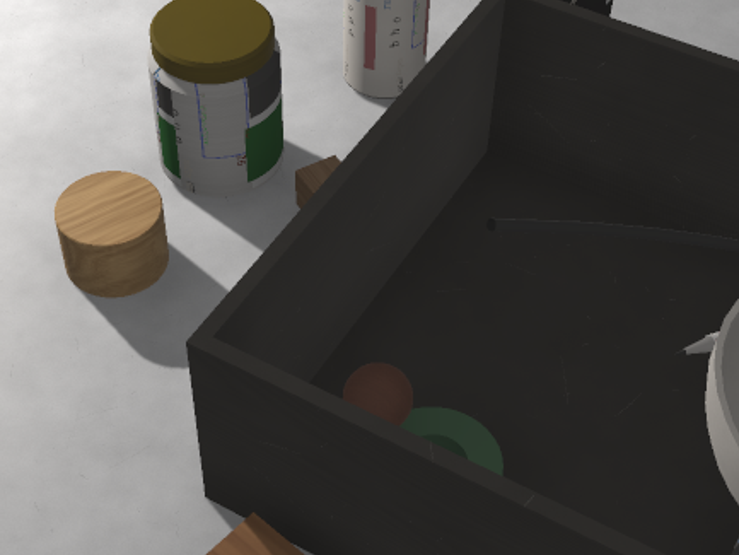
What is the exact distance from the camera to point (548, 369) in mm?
709

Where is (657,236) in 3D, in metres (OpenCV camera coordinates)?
(0.114, -0.016, 0.538)

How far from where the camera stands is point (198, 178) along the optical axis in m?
0.776

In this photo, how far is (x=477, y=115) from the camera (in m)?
0.776

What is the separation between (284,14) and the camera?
0.914 m

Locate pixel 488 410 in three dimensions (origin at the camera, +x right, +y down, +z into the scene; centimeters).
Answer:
(6.1, 6.8, 69.0)

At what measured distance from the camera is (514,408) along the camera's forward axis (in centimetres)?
69.1

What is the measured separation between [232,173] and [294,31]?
168 millimetres

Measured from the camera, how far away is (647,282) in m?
0.752

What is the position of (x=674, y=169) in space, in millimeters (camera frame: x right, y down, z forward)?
(170, -60, 757)

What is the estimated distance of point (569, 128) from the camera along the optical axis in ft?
2.548

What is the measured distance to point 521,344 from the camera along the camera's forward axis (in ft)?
2.364

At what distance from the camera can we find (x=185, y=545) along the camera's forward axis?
25.03 inches
